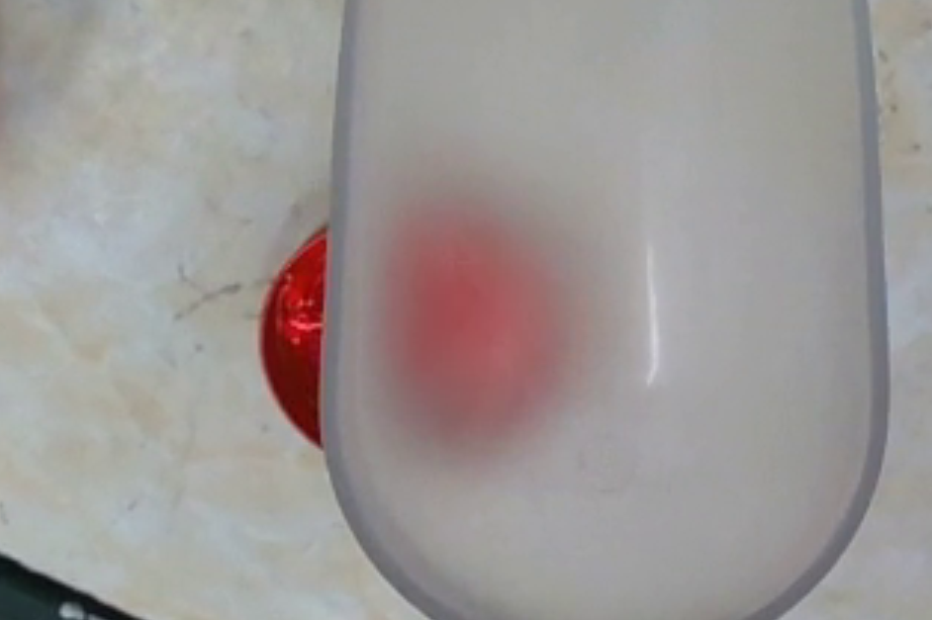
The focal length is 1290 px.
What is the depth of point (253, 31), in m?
0.264
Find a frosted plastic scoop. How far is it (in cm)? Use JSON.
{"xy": [606, 221], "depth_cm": 12.7}
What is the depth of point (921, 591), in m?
0.353
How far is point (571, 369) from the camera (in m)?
0.124
